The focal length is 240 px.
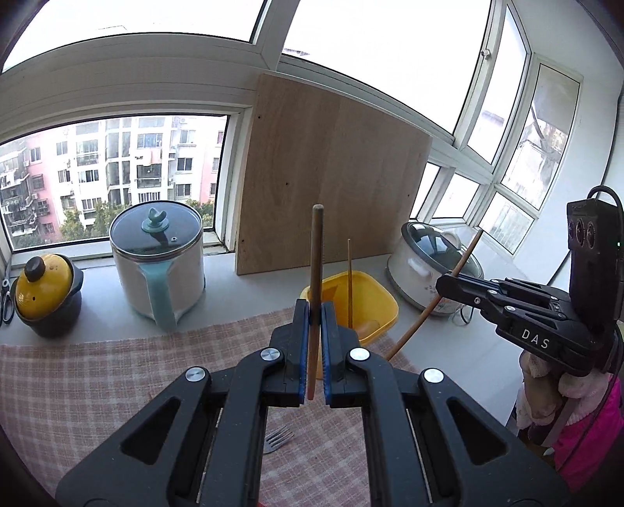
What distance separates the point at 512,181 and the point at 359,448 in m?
1.785

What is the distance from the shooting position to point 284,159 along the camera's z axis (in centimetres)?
43.6

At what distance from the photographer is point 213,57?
28.4cm

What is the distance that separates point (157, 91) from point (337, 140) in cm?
37.0

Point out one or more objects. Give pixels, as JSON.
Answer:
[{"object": "brown chopstick", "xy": [316, 250]}]

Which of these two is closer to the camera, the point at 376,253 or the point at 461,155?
the point at 376,253

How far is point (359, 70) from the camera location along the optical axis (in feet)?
1.643

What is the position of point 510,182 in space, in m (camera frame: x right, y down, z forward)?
(1.383, -0.446, 1.212)

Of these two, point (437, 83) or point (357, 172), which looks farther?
point (437, 83)

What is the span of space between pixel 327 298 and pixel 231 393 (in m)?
0.344

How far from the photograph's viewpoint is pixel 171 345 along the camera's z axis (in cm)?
32.2

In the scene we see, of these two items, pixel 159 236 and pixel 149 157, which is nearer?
pixel 159 236

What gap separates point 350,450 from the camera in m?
0.262

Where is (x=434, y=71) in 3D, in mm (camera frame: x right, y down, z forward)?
(429, -619, 600)

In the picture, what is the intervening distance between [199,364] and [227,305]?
13.8 cm

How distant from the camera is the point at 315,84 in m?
0.394

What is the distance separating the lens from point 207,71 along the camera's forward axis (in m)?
0.293

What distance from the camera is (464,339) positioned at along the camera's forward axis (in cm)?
53.2
